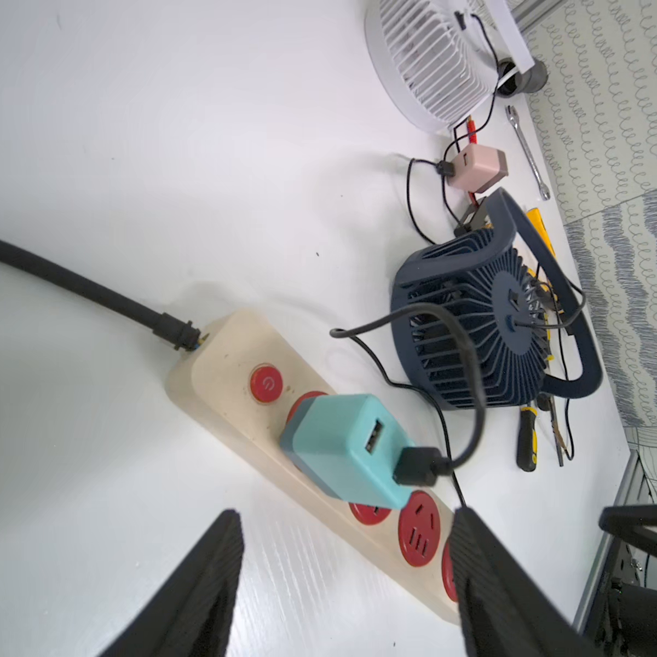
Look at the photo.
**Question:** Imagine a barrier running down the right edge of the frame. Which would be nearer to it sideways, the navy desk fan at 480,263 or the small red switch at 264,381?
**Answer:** The navy desk fan

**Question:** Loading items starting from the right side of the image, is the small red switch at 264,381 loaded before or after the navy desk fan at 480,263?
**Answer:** After

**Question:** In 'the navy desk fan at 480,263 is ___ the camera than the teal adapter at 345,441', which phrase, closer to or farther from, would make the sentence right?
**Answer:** Farther from

